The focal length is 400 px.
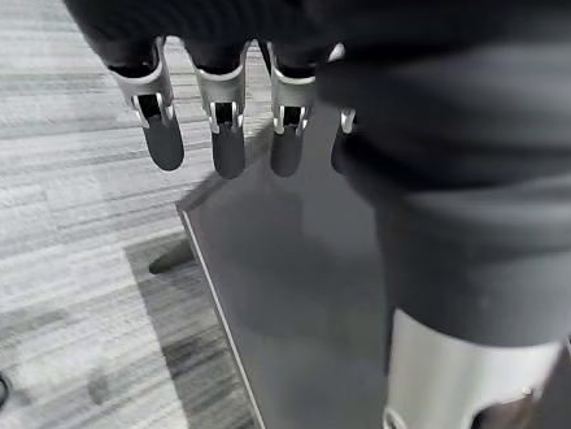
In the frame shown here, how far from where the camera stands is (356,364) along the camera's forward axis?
12.33 inches

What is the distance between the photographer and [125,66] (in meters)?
0.114

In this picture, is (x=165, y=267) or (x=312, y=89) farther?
(x=165, y=267)

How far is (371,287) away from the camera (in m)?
0.286

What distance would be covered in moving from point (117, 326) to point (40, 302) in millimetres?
112

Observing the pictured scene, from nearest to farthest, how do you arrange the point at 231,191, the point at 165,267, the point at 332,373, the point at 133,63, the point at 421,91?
1. the point at 421,91
2. the point at 133,63
3. the point at 332,373
4. the point at 231,191
5. the point at 165,267

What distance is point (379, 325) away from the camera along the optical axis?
287 mm

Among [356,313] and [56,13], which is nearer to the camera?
[356,313]

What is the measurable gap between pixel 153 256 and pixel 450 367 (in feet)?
2.188

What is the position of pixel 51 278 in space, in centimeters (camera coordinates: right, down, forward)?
(-34.5, 9.5, 58.7)

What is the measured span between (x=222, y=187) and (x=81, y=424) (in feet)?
1.390

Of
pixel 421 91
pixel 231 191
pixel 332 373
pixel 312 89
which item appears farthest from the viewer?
pixel 231 191

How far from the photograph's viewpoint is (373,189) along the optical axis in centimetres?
6.5

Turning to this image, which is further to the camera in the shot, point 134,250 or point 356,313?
point 134,250

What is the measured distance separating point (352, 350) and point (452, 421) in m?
0.250

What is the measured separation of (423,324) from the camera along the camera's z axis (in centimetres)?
6.8

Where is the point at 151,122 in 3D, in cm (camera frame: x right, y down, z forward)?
(-5.1, -3.4, 15.8)

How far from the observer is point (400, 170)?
0.061 metres

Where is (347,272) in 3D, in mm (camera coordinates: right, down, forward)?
(47, 44, 301)

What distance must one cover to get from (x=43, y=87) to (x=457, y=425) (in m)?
0.765

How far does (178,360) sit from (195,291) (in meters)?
0.121

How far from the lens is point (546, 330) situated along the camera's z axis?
0.200 ft

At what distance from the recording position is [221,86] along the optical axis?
15.4 cm
